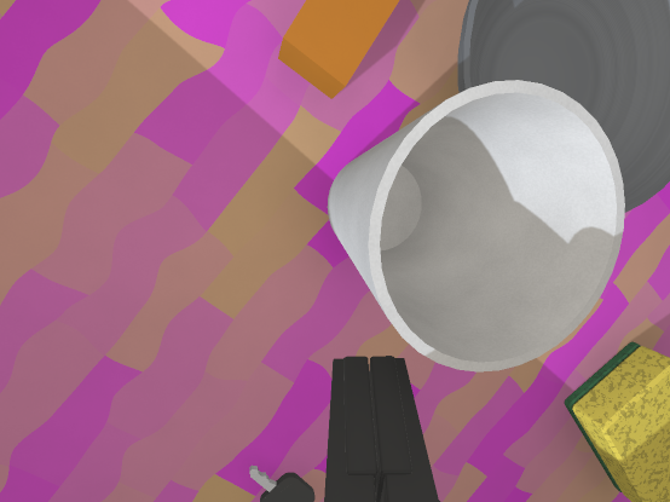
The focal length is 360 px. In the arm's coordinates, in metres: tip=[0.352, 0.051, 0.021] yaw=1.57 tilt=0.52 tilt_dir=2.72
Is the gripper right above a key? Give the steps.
Key: pixel (283, 496)
Going straight down, the gripper lands at: (320, 298)
Offset right in the image ~ -0.024 m
Offset up in the image ~ -0.118 m
Image right, in the arm's axes = (cos(yaw), sin(yaw)) = (cos(1.57), sin(1.57)) = (0.001, 1.000)
Image up, in the arm's axes = (-sin(yaw), cos(yaw)) = (-1.000, 0.001)
Move = offset right * image right + offset up * image up = -0.024 * (0.001, 1.000) + (-0.118) * (-1.000, 0.001) = (0.118, -0.024) m
New position = tip + move = (0.352, 0.051) + (0.118, -0.024) = (0.470, 0.027) m
Distance to move = sqrt(0.118**2 + (-0.024)**2) = 0.120 m
Lined up (within 0.02 m)? 0.120 >= 0.02, so no
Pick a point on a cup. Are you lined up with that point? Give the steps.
Cup: pixel (485, 224)
Going straight down, the gripper lands at: (320, 298)
Offset right in the image ~ 0.063 m
Offset up in the image ~ 0.046 m
Image right, in the arm's axes = (cos(yaw), sin(yaw)) = (cos(1.57), sin(1.57)) = (0.001, 1.000)
Image up, in the arm's axes = (-sin(yaw), cos(yaw)) = (-1.000, 0.001)
Move = offset right * image right + offset up * image up = 0.063 * (0.001, 1.000) + 0.046 * (-1.000, 0.001) = (-0.046, 0.063) m
New position = tip + move = (0.352, 0.051) + (-0.046, 0.063) = (0.306, 0.114) m
Distance to move = sqrt((-0.046)**2 + 0.063**2) = 0.078 m
Lined up (within 0.02 m)? 0.078 >= 0.02, so no
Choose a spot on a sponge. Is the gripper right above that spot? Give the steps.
Sponge: pixel (645, 428)
Going straight down, the gripper lands at: (320, 298)
Offset right in the image ~ 0.209 m
Offset up in the image ~ -0.097 m
Image right, in the arm's axes = (cos(yaw), sin(yaw)) = (cos(1.57), sin(1.57)) = (0.001, 1.000)
Image up, in the arm's axes = (-sin(yaw), cos(yaw)) = (-1.000, 0.001)
Move = offset right * image right + offset up * image up = 0.209 * (0.001, 1.000) + (-0.097) * (-1.000, 0.001) = (0.097, 0.209) m
New position = tip + move = (0.352, 0.051) + (0.097, 0.209) = (0.449, 0.260) m
Distance to move = sqrt(0.097**2 + 0.209**2) = 0.230 m
Lined up (within 0.02 m)? 0.230 >= 0.02, so no
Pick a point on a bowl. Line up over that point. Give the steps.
Bowl: pixel (606, 29)
Going straight down, the gripper lands at: (320, 298)
Offset right in the image ~ 0.166 m
Offset up in the image ~ 0.148 m
Image right, in the arm's axes = (cos(yaw), sin(yaw)) = (cos(1.57), sin(1.57)) = (0.001, 1.000)
Image up, in the arm's axes = (-sin(yaw), cos(yaw)) = (-1.000, 0.001)
Move = offset right * image right + offset up * image up = 0.166 * (0.001, 1.000) + 0.148 * (-1.000, 0.001) = (-0.148, 0.166) m
New position = tip + move = (0.352, 0.051) + (-0.148, 0.166) = (0.204, 0.217) m
Distance to move = sqrt((-0.148)**2 + 0.166**2) = 0.222 m
Lined up before the move (within 0.02 m)? 0.222 >= 0.02, so no
